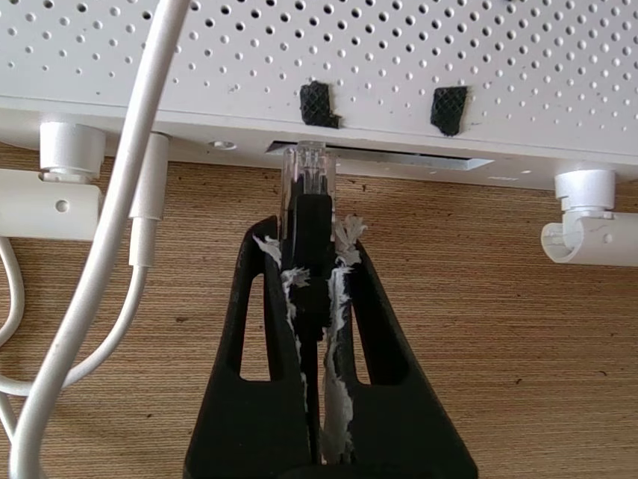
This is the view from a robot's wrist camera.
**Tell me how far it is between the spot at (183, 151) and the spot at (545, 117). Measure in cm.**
9.2

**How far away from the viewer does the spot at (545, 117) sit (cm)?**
12.9

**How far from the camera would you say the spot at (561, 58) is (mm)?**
130

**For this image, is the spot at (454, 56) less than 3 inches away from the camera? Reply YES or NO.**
NO

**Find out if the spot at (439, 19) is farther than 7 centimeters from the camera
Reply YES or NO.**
YES

